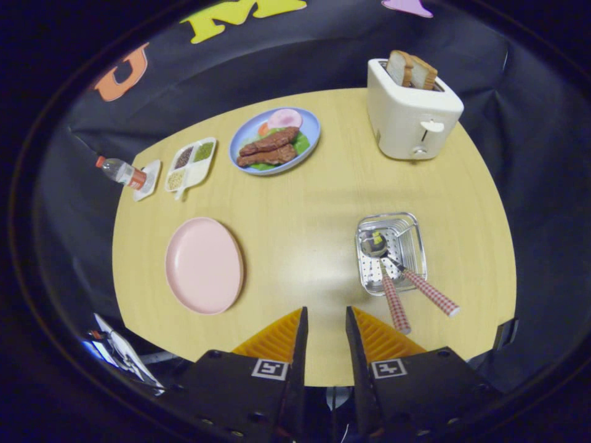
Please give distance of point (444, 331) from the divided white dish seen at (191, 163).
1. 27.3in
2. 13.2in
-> 1. 27.3in
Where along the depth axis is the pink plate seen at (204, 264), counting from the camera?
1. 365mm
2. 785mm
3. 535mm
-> 1. 365mm
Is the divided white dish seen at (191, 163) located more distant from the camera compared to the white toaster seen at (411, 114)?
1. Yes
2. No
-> 1. Yes
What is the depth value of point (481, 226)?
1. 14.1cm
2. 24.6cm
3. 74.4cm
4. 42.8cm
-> 2. 24.6cm
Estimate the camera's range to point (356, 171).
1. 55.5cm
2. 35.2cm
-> 2. 35.2cm
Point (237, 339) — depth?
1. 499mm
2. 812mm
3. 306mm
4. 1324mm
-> 3. 306mm
